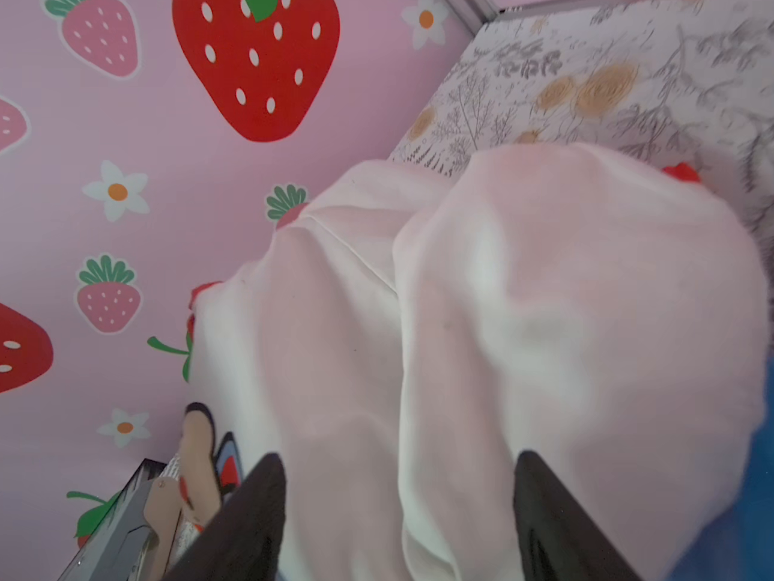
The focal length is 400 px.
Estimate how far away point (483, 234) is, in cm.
14.2
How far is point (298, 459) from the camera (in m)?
0.134
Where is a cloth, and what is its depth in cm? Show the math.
Location: (536, 304)
Edge pixels: (213, 414), (765, 352)
Apparent span = sqrt((765 - 213)^2 + (414 - 352)^2) = 555 px
Actual span: about 18.7 cm
Distance = focal length * actual span / apparent span = 400 * 18.7 / 555 = 13.5 cm
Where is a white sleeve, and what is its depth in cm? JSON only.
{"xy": [580, 284], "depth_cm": 12.4}
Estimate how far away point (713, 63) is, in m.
0.202
